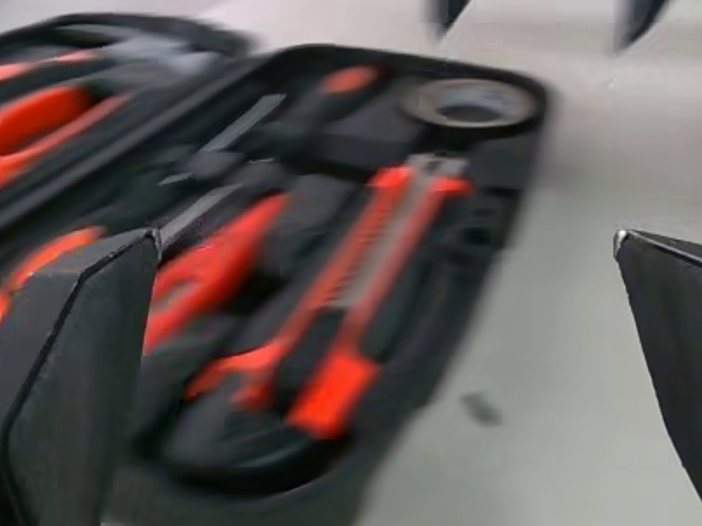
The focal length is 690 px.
<question>How far is pixel (x=496, y=485) from me, looking through this camera? I need it in centimetres. Return JSON.</question>
<answer>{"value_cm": 15.8}</answer>
<question>How far is pixel (x=463, y=289) from me, looking through this camera? I need it in centimetres. Return JSON.</question>
<answer>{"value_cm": 19.7}</answer>
<question>How far is pixel (x=42, y=183) from me, looking through this camera? I need it in centimetres. Return JSON.</question>
<answer>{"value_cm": 22.3}</answer>
